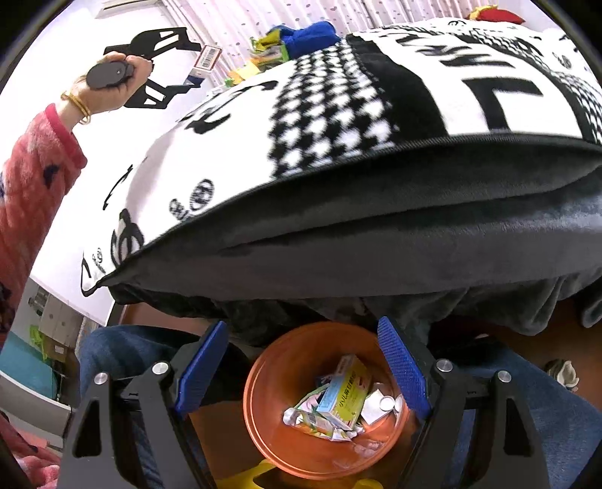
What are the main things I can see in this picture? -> A bed, a bin, a person's hand and legs, curtains, and gripper jaws
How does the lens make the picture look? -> Wide-angle and curved, with dark rounded corners
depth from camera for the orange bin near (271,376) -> ~35.4 centimetres
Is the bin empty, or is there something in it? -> The bin is partly filled, with a small box, wrappers and other litter inside.
